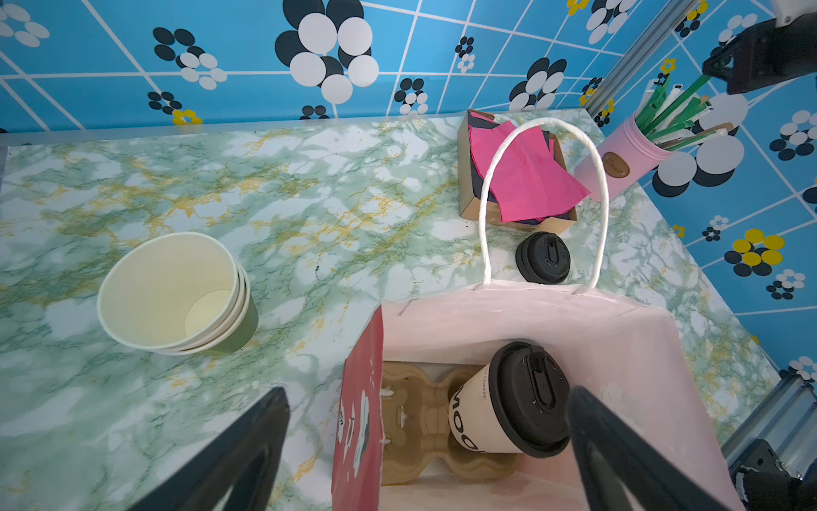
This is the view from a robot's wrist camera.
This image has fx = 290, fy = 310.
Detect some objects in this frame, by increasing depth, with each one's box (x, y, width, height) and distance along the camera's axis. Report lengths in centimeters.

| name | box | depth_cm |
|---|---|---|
| cardboard box | [332, 281, 411, 230] | 21.9 |
| paper coffee cup | [448, 342, 121, 116] | 23.7 |
| black plastic lid | [488, 341, 82, 117] | 24.8 |
| white paper bowl | [97, 232, 143, 118] | 27.0 |
| paper coffee cup | [151, 265, 107, 91] | 27.2 |
| cardboard cup holder | [381, 362, 141, 123] | 32.5 |
| black plastic lid | [517, 232, 54, 52] | 47.3 |
| cardboard box | [457, 110, 120, 124] | 48.6 |
| pink napkin | [469, 121, 121, 101] | 52.2 |
| pink cup | [574, 117, 99, 85] | 54.8 |

